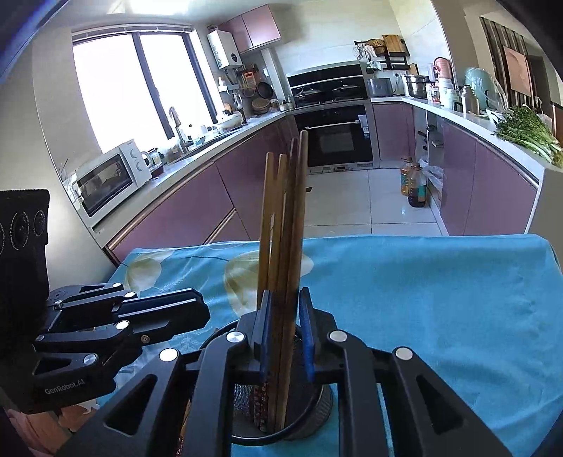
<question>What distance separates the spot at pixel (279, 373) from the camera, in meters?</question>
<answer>approximately 0.124m</answer>
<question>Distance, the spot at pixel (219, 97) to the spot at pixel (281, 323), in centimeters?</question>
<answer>approximately 243.1cm</answer>
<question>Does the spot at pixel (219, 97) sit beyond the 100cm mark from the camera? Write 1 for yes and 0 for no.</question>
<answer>1</answer>
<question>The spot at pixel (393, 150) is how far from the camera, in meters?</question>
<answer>approximately 1.899m</answer>
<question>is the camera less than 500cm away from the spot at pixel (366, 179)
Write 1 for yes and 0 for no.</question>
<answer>1</answer>
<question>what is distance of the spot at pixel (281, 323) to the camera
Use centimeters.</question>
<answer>approximately 11.9cm</answer>
